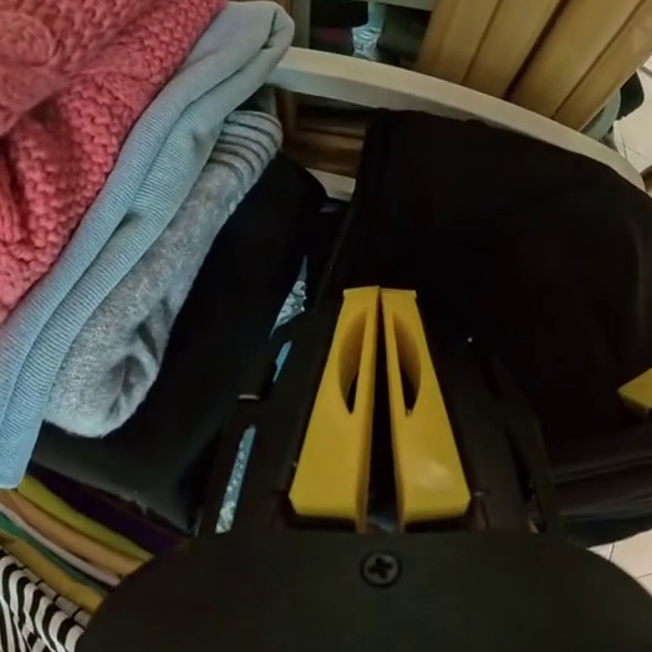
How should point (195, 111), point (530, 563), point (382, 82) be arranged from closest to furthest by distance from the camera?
point (530, 563), point (195, 111), point (382, 82)

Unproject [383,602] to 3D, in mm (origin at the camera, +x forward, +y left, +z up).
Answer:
(44, -7, -43)

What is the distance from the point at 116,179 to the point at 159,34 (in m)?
0.09

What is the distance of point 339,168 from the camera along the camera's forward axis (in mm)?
564

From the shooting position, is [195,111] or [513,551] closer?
[513,551]

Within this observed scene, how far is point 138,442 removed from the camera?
23.5 centimetres

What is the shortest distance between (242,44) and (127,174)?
108 millimetres

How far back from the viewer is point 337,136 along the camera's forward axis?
0.56 meters

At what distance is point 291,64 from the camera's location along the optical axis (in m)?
0.27

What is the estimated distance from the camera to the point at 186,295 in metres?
0.28

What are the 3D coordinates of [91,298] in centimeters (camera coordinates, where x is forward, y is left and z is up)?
(17.2, 13.0, 1.4)

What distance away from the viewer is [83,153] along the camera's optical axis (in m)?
0.15

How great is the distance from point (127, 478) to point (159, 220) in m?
0.18

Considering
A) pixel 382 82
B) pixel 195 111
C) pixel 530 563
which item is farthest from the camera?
pixel 382 82

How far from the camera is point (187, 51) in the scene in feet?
0.56

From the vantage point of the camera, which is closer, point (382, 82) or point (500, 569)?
point (500, 569)

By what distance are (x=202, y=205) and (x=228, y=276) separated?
8.9 centimetres

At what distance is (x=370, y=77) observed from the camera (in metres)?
0.28

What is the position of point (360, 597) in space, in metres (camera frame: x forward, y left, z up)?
(0.046, -0.004, -0.043)

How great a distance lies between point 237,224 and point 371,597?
320mm

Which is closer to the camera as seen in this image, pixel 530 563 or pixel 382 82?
pixel 530 563

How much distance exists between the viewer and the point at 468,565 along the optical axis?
0.05 metres
